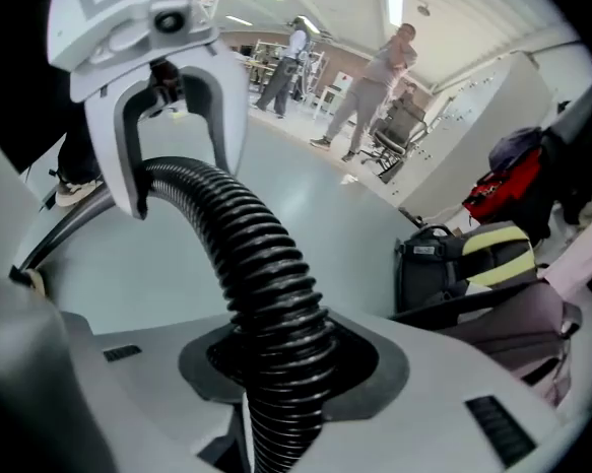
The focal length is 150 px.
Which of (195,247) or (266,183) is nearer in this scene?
(195,247)

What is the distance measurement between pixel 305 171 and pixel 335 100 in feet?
14.46

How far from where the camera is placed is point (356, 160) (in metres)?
2.10

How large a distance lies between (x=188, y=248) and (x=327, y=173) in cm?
69.8

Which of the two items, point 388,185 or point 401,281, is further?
point 388,185

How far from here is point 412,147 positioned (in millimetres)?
1856

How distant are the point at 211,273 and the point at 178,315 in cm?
10.9

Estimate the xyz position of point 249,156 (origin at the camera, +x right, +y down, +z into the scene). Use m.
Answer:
(-0.200, -0.343, 0.600)

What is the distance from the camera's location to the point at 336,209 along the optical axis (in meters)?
0.59

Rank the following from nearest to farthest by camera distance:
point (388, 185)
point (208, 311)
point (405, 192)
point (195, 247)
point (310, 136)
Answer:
point (208, 311)
point (195, 247)
point (405, 192)
point (388, 185)
point (310, 136)

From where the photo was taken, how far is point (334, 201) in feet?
2.03

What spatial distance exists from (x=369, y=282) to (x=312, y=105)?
529.2 cm

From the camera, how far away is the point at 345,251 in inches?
18.95

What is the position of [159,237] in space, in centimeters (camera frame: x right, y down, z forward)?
(-32.6, 0.2, 29.7)

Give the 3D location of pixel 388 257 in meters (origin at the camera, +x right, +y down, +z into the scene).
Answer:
(0.360, 0.082, 0.545)

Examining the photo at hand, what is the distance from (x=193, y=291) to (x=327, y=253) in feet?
1.17

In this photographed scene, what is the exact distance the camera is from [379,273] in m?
0.48

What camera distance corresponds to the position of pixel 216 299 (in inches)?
10.89

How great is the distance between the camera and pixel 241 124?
0.10 metres

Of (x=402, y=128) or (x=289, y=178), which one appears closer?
(x=289, y=178)

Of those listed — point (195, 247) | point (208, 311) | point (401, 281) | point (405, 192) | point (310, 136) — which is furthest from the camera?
point (310, 136)

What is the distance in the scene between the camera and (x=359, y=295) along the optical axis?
403mm

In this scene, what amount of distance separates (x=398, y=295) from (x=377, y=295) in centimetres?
10.5
